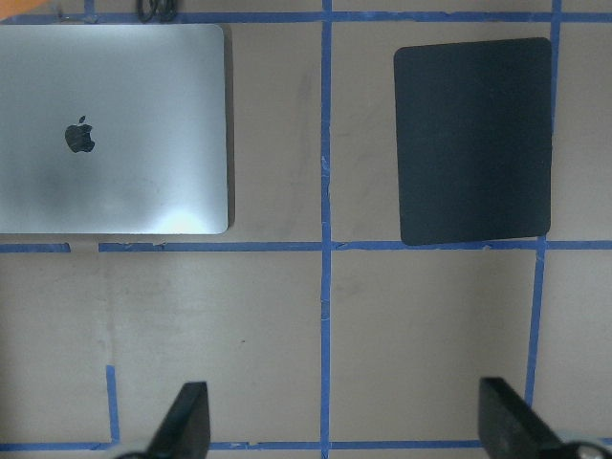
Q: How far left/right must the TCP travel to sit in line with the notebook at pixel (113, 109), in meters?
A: Estimate: 0.216 meters left.
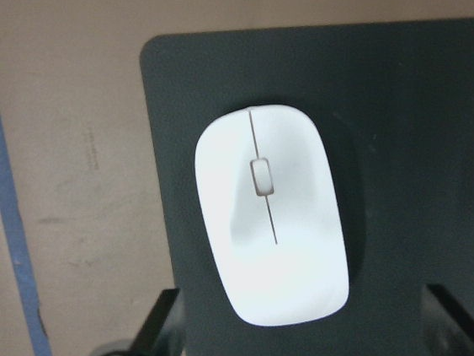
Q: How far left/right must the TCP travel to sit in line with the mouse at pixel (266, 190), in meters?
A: Estimate: 0.014 meters left.
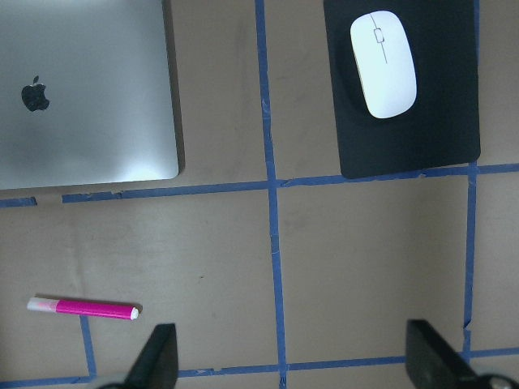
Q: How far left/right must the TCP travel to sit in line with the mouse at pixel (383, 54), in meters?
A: Estimate: 0.116 meters right.
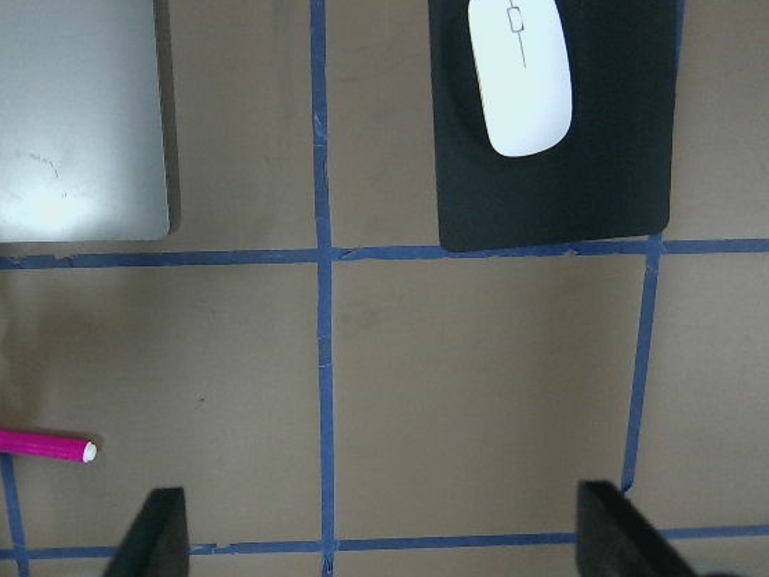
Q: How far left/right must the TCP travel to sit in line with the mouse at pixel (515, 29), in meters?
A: Estimate: 0.103 meters right.
